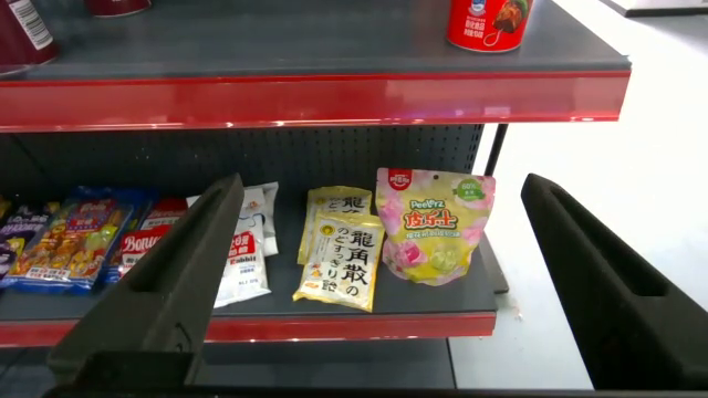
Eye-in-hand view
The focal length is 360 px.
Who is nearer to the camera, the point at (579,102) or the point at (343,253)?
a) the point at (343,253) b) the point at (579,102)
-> b)
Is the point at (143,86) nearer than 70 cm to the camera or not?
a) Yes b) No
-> a)
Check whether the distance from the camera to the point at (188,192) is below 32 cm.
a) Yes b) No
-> b)
